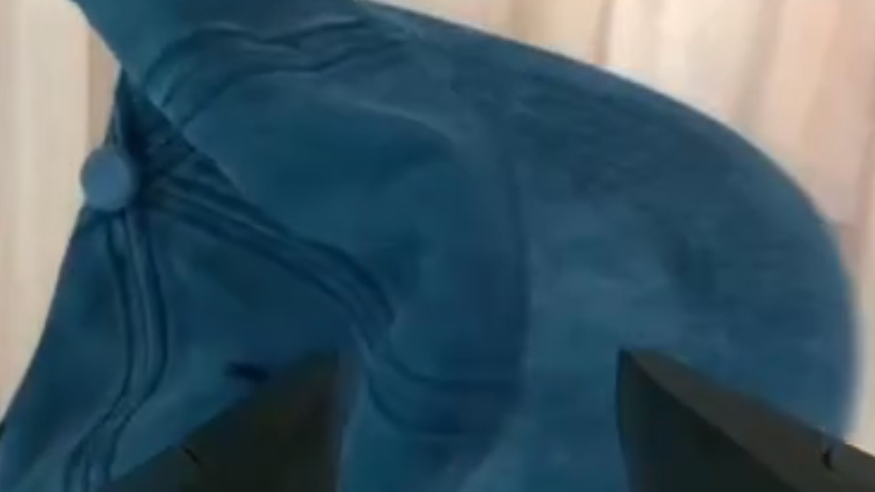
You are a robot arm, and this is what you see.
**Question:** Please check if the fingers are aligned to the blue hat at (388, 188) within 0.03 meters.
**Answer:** Yes.

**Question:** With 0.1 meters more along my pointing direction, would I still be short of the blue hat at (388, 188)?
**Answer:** No.

